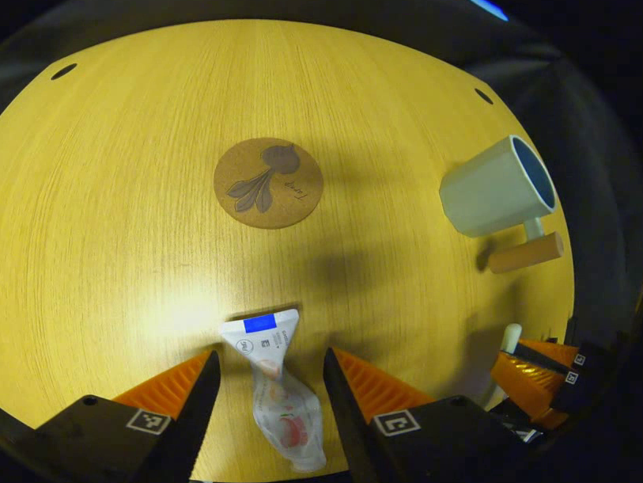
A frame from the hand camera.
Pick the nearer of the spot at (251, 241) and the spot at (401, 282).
the spot at (251, 241)
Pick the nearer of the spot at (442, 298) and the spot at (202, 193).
the spot at (202, 193)
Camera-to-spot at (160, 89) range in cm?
15.7 centimetres
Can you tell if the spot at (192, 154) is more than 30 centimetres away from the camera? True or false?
false
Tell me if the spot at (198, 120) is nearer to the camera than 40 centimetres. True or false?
true
